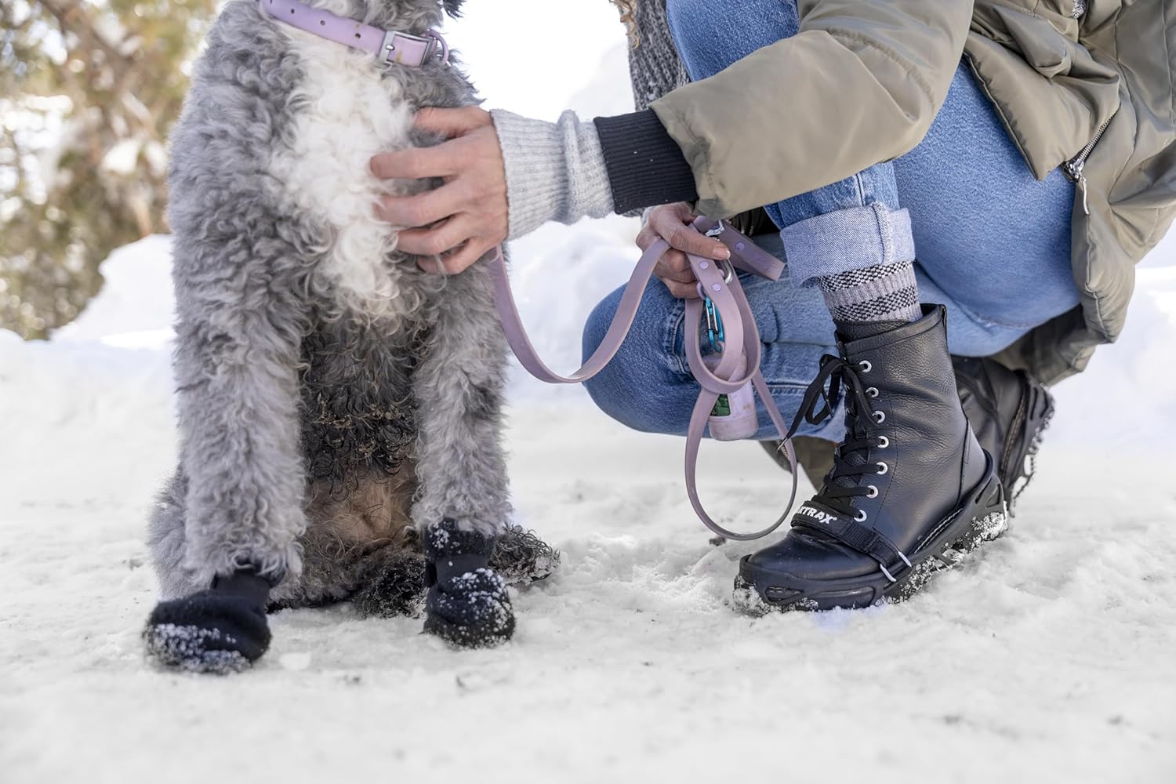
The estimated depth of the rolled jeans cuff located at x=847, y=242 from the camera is 1096 mm.
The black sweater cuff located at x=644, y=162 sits 1029 mm from the camera.
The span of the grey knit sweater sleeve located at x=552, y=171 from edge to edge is 86 mm.
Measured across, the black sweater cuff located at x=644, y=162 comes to 82 mm.
